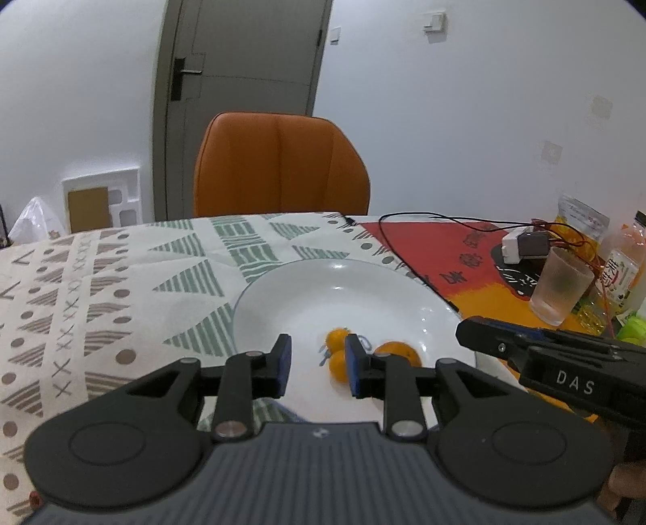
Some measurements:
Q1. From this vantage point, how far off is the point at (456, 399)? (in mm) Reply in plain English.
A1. In this image, the depth of the point at (456, 399) is roughly 69 mm.

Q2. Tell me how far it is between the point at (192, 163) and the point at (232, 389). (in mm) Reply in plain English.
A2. Straight-line distance, the point at (192, 163) to the point at (232, 389): 1615 mm.

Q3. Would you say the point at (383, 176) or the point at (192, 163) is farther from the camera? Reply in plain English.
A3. Of the point at (383, 176) and the point at (192, 163), the camera is farther from the point at (192, 163).

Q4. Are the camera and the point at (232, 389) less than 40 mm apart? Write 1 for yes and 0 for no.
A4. 0

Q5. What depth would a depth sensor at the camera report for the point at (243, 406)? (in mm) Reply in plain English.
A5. The point at (243, 406) sits 68 mm from the camera.

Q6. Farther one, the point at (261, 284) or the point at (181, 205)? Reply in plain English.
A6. From the camera's viewpoint, the farther of the point at (261, 284) and the point at (181, 205) is the point at (181, 205).

